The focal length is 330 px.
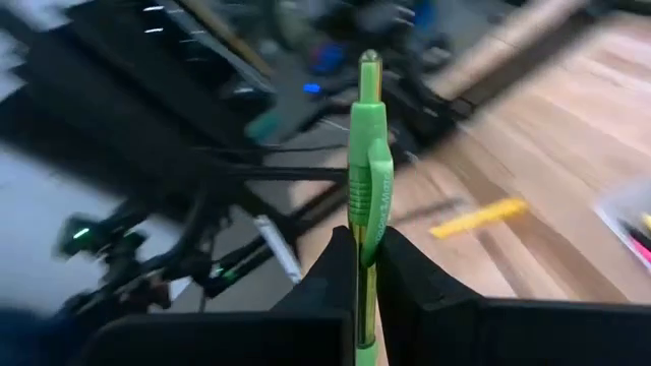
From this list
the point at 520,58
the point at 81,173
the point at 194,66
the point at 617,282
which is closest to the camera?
the point at 617,282

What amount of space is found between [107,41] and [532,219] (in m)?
2.764

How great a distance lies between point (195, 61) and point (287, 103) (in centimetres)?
258.6

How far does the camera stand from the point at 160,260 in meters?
0.679

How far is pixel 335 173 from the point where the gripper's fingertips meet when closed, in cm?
54.2

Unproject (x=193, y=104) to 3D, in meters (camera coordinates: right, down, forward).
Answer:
(-1.184, -0.673, 2.816)

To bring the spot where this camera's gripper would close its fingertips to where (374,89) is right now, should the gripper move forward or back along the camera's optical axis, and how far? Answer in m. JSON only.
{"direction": "back", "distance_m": 0.020}

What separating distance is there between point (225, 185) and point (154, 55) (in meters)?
2.670

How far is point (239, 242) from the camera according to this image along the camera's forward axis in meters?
0.847

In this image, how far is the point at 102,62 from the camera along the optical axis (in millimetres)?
2281

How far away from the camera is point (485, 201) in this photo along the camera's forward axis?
498mm

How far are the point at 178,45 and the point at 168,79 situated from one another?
63.3 cm

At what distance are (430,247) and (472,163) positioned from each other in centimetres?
16.5

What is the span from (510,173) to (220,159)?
488 millimetres

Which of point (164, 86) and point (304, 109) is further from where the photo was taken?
point (164, 86)

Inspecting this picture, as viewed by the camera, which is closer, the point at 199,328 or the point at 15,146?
the point at 199,328

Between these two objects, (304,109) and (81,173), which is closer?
(304,109)

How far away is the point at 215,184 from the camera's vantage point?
2.001ft

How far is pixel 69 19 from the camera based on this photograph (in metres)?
2.030

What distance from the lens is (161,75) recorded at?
262.7cm

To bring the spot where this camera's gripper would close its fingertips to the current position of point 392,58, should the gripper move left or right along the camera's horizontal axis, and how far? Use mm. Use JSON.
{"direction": "right", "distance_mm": 69}

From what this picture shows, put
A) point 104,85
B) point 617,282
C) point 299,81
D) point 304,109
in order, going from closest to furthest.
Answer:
1. point 617,282
2. point 104,85
3. point 304,109
4. point 299,81

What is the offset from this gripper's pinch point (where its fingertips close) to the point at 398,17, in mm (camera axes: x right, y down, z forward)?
(72, -224, 299)

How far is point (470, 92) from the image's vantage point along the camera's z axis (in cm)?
64.7

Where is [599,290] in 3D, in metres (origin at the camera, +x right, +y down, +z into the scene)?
(0.288, 0.116, 0.351)

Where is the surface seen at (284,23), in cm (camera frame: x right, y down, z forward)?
(-45.2, -150.7, 311.5)

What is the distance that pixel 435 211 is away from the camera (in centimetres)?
54.5
